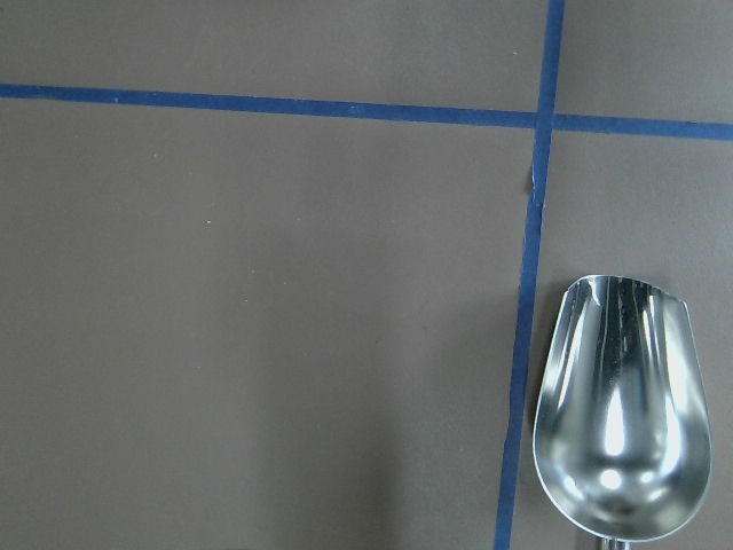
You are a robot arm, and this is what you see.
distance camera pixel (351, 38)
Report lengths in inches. 13.7 inches
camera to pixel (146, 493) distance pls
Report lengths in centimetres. 36.9 centimetres
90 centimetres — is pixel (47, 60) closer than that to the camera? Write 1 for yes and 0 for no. 1
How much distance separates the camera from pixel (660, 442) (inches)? 12.1 inches
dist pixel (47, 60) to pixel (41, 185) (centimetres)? 8.7 centimetres
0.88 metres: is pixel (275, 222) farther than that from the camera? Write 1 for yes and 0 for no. 0
